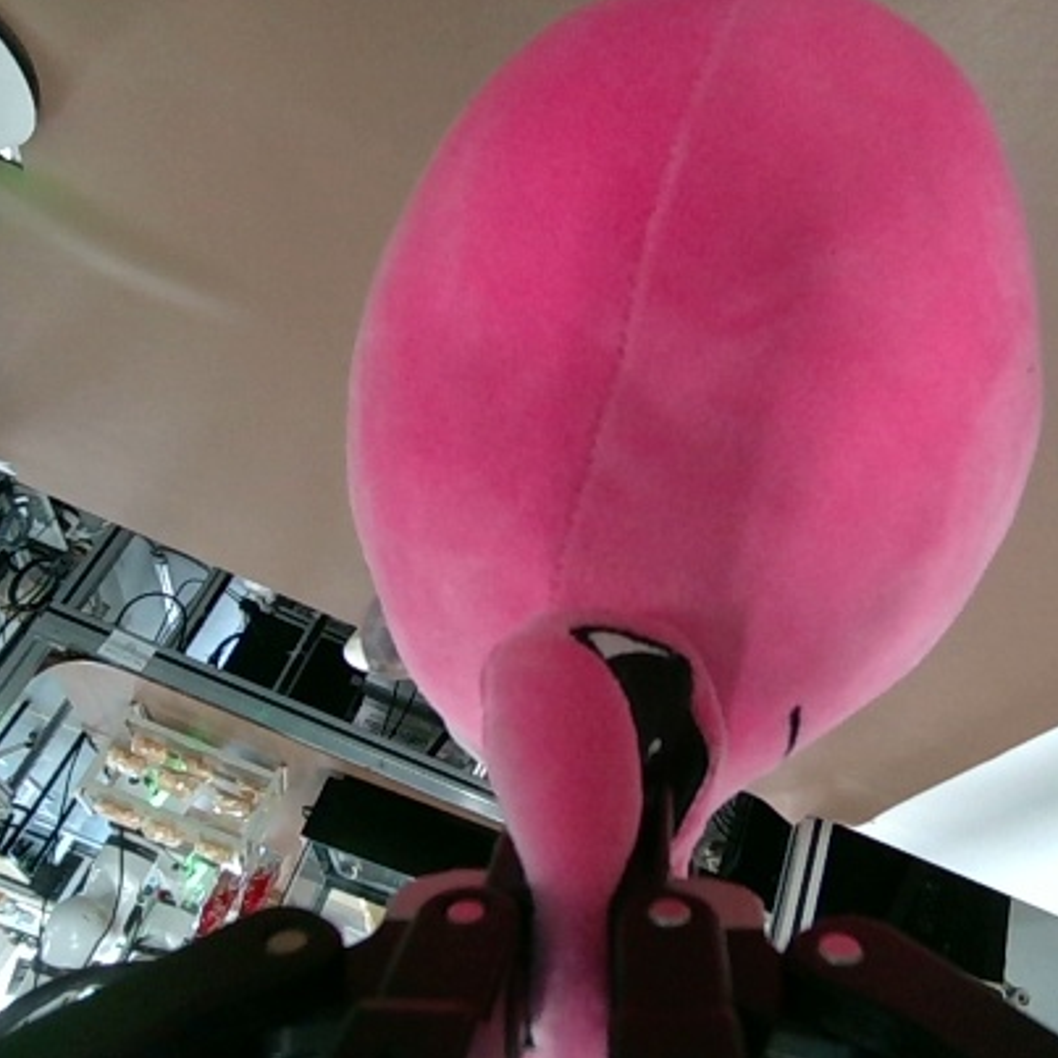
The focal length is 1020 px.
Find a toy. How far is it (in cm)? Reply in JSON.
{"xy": [702, 381], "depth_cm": 17.2}
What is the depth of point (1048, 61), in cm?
47.1
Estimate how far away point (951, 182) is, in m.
0.193
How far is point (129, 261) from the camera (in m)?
0.786
